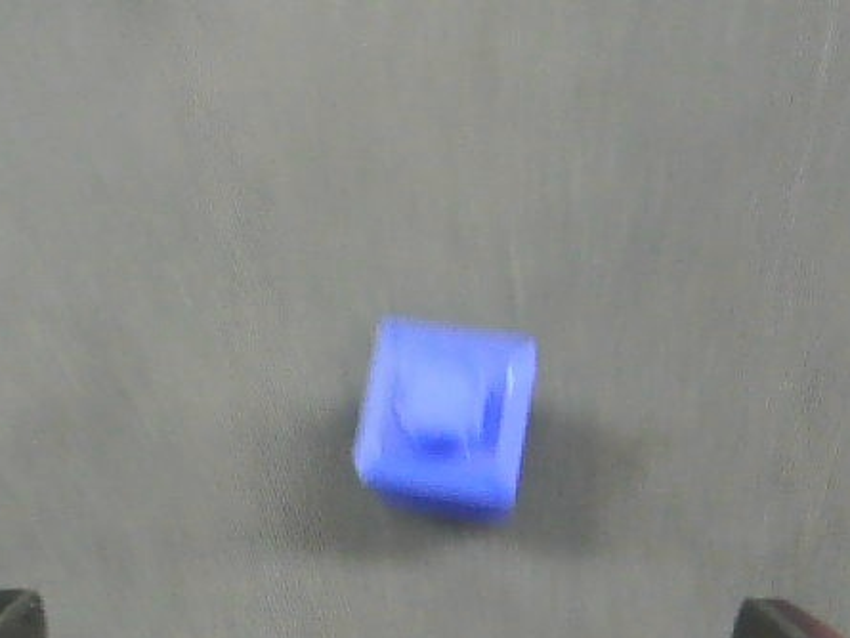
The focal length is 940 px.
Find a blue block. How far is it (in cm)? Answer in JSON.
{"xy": [449, 390], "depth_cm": 24.2}
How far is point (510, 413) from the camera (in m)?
0.252
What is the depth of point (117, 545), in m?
0.334
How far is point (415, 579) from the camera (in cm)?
32.0
